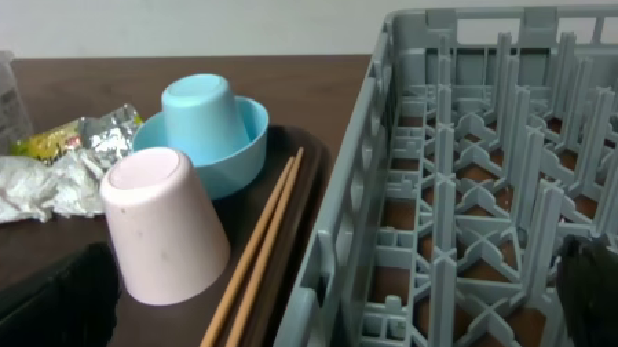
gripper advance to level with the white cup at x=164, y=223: 141 mm
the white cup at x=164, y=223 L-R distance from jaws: 98 mm left
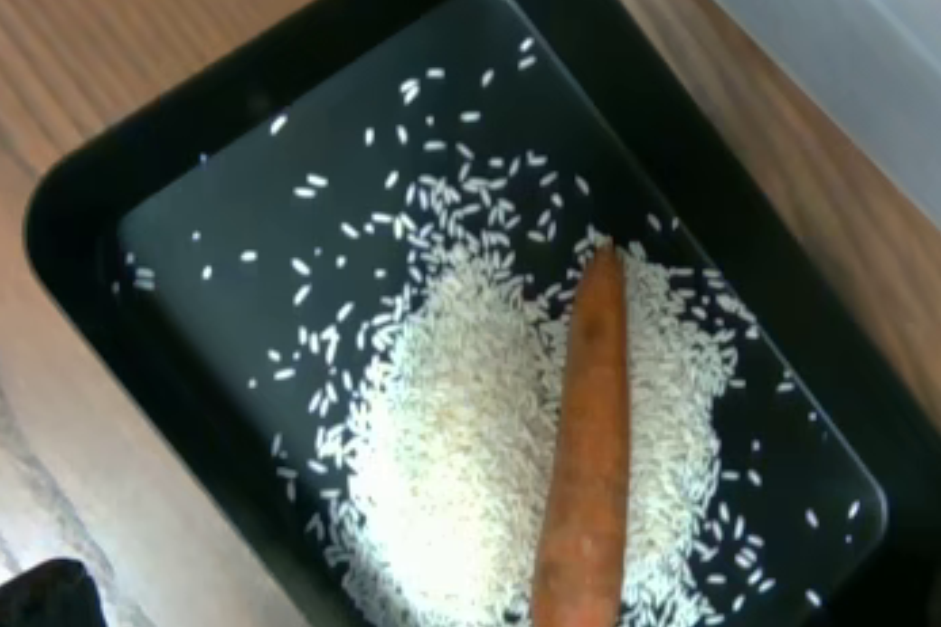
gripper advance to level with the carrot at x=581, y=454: 152 mm
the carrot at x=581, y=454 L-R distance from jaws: 21 mm right
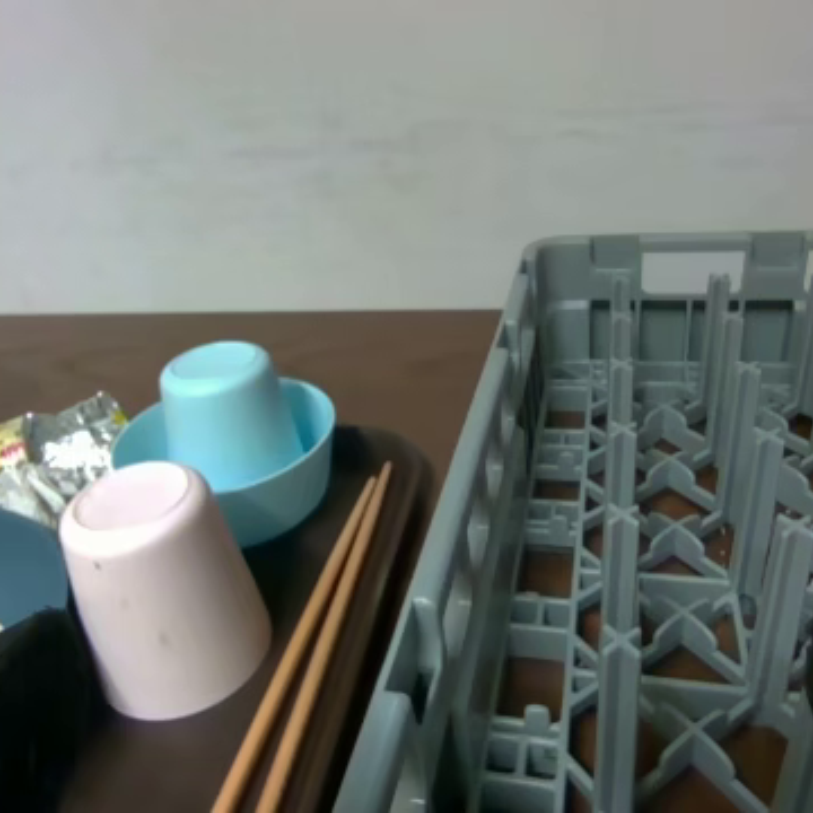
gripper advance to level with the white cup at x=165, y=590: 141 mm
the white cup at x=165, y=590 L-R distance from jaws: 97 mm left
